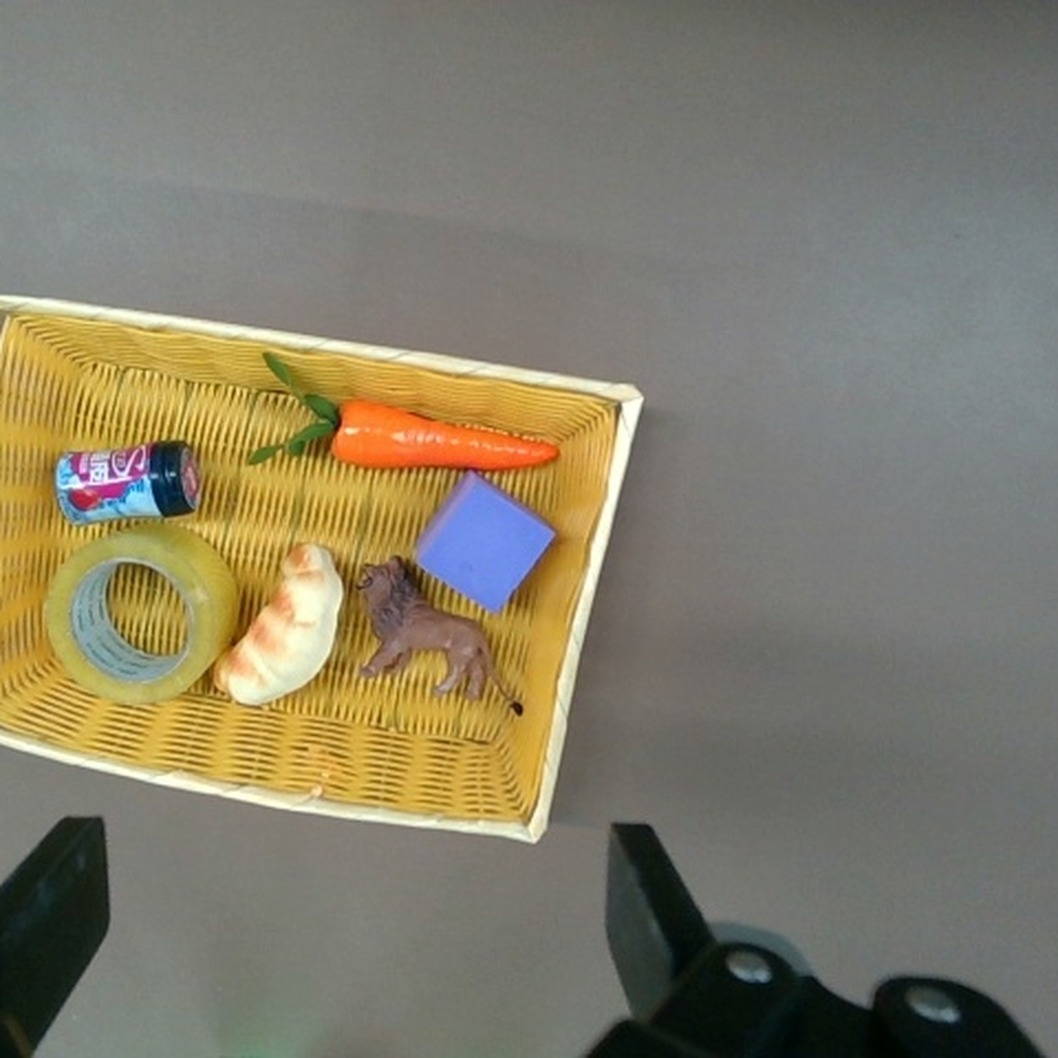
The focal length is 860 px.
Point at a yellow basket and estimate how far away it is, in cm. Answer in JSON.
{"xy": [71, 375], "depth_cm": 55.8}
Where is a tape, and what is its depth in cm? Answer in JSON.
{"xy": [100, 660], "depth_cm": 55.2}
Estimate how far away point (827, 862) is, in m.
0.599
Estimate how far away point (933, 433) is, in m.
0.551
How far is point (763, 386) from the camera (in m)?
0.551
